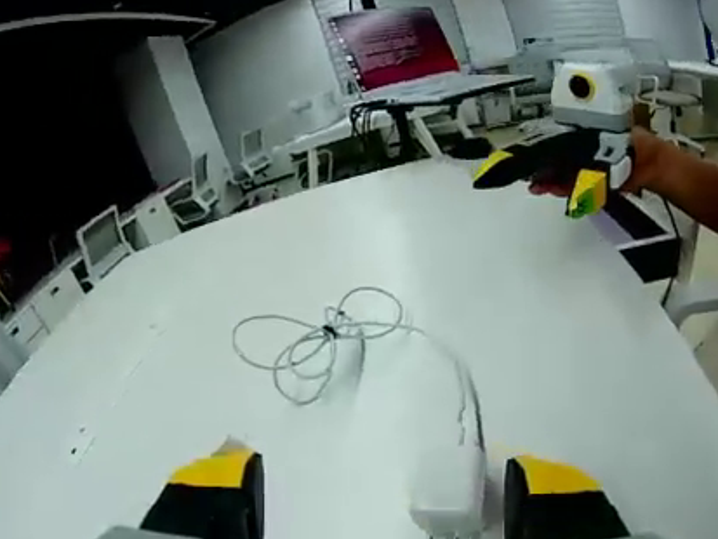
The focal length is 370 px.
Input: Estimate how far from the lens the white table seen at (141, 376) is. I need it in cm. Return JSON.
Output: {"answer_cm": 39.4}
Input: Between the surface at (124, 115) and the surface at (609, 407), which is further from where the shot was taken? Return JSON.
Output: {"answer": "surface at (124, 115)"}
